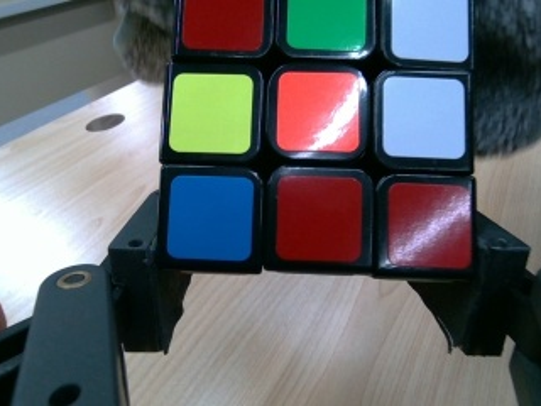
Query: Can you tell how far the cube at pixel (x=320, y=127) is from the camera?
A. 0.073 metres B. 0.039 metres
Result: A. 0.073 metres
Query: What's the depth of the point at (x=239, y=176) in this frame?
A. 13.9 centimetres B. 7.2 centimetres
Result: B. 7.2 centimetres
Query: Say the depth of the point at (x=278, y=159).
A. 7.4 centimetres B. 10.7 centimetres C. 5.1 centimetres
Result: A. 7.4 centimetres
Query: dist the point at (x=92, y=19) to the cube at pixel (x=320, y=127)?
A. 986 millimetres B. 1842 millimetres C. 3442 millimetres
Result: B. 1842 millimetres
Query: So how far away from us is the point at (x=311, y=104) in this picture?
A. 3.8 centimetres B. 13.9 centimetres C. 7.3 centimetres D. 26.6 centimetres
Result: C. 7.3 centimetres
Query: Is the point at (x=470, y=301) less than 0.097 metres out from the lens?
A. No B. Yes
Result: B. Yes
